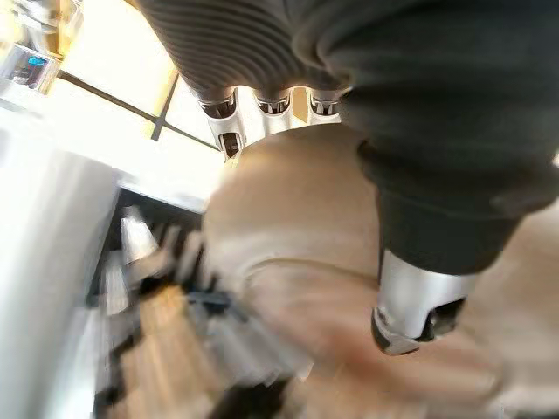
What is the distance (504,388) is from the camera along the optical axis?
99mm

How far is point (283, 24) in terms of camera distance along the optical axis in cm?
6.4

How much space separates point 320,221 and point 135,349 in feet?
0.34

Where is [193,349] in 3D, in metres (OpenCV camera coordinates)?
(-0.039, 0.054, 0.118)

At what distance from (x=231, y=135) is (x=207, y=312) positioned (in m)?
0.11

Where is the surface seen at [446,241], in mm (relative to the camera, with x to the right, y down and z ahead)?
(37, 4, 62)

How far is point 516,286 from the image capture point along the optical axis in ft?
0.31

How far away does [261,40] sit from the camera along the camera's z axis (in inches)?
2.80

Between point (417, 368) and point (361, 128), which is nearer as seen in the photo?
point (361, 128)

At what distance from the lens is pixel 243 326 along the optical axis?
13.3cm

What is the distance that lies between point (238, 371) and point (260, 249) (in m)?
0.05

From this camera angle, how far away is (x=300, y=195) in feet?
0.38

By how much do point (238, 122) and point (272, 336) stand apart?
0.10 metres

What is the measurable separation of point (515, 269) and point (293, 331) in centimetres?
8.9

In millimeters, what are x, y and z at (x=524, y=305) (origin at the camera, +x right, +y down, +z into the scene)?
(82, 28, 93)

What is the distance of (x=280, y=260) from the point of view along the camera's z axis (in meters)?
0.12

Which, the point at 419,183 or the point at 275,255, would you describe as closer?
the point at 419,183

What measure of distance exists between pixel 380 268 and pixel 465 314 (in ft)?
0.15

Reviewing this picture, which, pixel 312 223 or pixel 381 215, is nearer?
pixel 381 215

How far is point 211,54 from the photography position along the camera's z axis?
0.08 meters

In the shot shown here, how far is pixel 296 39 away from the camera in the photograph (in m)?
0.06
